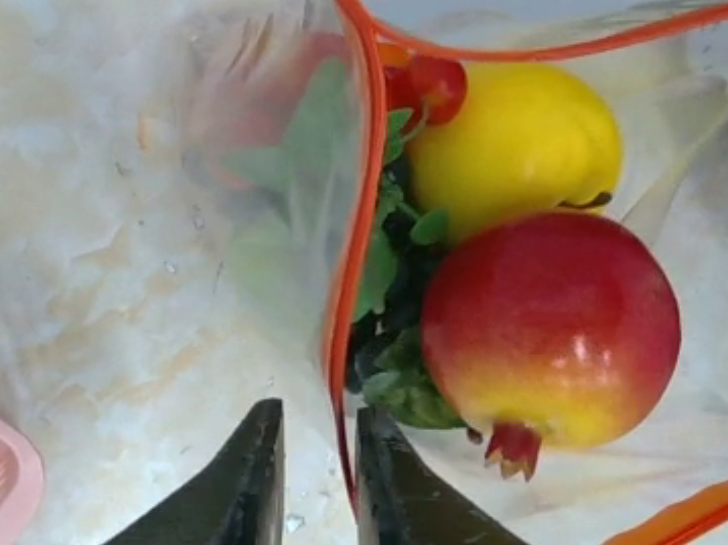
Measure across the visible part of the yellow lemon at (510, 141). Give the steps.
Real size ≈ 7.1 cm
Edges: (413, 164), (612, 118)
Apparent size = √((612 - 413)² + (164 - 118)²) = 204 px
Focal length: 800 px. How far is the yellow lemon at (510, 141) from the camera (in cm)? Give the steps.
Distance = focal length × real size / apparent size = 800 × 7.1 / 204 = 27.8 cm
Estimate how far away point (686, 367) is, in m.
0.431
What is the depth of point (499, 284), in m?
0.235
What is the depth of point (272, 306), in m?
0.361
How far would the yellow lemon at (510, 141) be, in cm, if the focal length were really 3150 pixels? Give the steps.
Distance = focal length × real size / apparent size = 3150 × 7.1 / 204 = 109.6 cm
